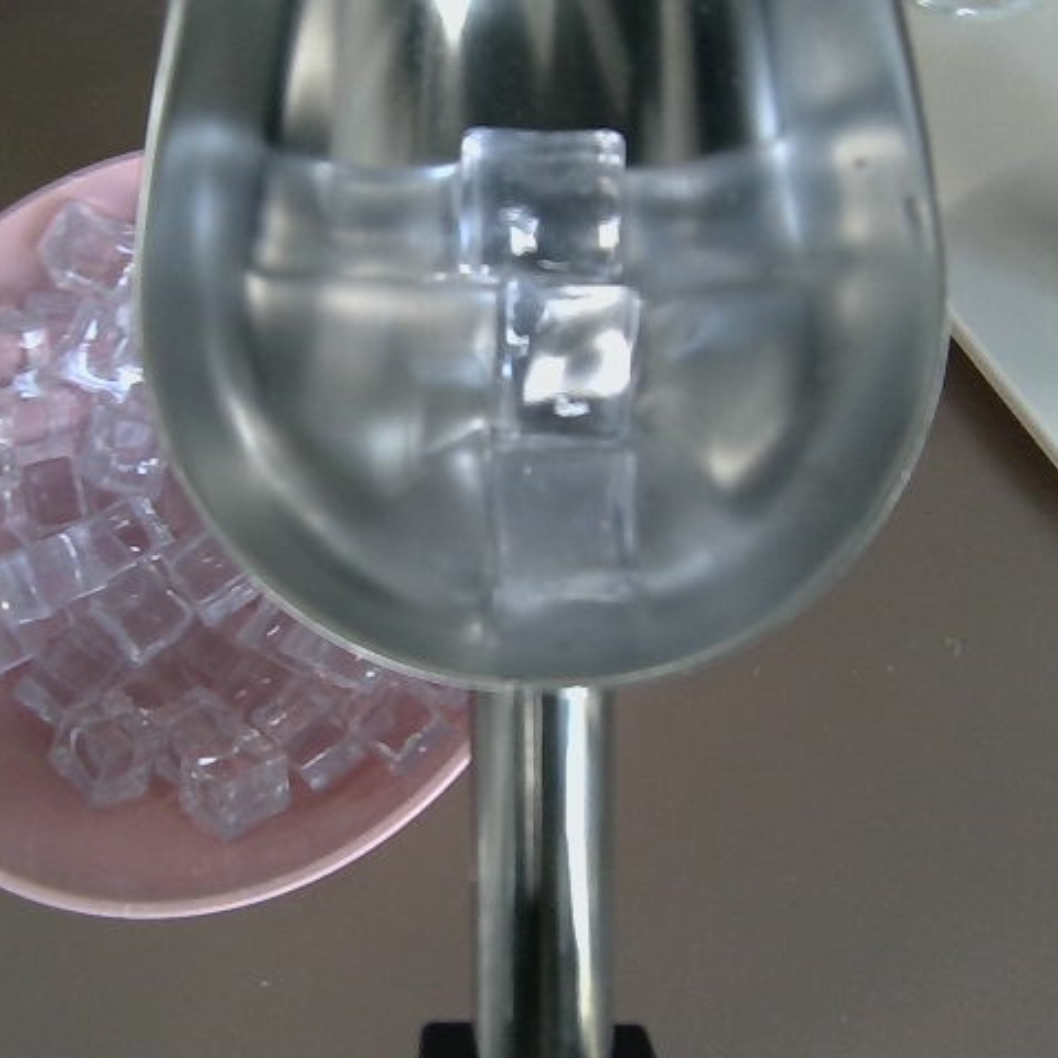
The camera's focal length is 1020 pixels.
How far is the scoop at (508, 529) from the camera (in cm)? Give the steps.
Actual size ≈ 7.9 cm
Endpoints: (219, 529), (873, 529)
Size in the image = 873 - 219 = 654 px
Depth = focal length · actual size / size in the image = 1020 · 7.9 / 654 = 12.3 cm
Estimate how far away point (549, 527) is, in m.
0.125
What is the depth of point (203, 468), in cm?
12.7
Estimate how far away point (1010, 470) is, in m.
0.319
